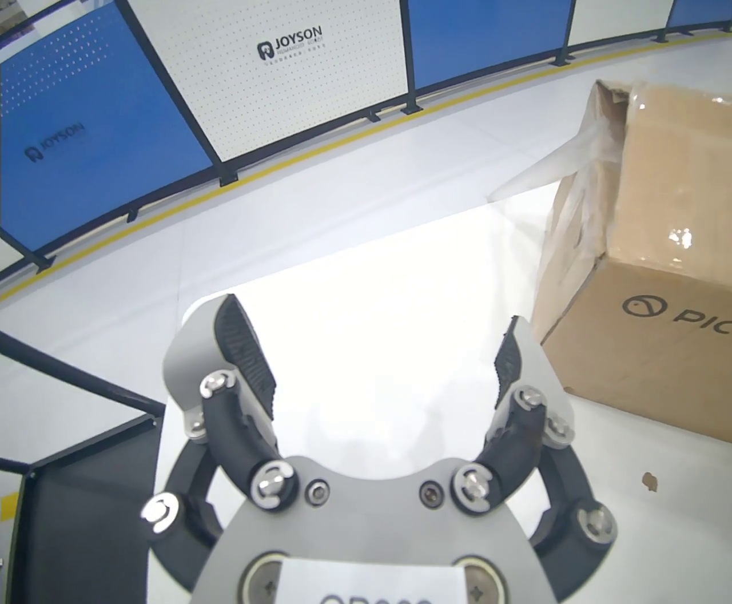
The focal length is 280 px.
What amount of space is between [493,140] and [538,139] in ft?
0.81

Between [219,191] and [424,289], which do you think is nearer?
[424,289]

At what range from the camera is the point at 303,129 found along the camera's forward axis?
6.111 ft

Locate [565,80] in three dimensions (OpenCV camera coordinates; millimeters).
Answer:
(1467, -1696, 1932)

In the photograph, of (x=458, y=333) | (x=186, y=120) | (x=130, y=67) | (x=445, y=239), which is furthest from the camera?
(x=186, y=120)

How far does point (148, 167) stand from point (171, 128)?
294mm

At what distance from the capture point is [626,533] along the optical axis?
17.2 cm

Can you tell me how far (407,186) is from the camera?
4.920 ft

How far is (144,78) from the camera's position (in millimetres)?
1319

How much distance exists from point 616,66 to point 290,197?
284.1 centimetres

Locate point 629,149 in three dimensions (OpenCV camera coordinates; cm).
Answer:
(15.9, -9.4, 15.5)

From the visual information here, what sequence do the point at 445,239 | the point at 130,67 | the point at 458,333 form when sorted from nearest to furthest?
the point at 458,333 < the point at 445,239 < the point at 130,67

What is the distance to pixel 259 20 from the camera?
136.6 centimetres

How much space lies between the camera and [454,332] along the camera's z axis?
29.2cm

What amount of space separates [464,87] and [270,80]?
4.877 feet

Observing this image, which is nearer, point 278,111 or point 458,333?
point 458,333

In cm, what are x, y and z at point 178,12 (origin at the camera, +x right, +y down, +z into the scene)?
(-97.0, -144.0, 121.1)

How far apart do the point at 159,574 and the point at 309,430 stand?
171 millimetres

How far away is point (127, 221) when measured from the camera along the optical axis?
181.8 centimetres

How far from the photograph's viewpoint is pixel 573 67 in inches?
80.37

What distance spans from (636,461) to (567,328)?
0.441ft

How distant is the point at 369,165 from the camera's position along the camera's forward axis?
5.535 ft

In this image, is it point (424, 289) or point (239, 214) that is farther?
point (239, 214)
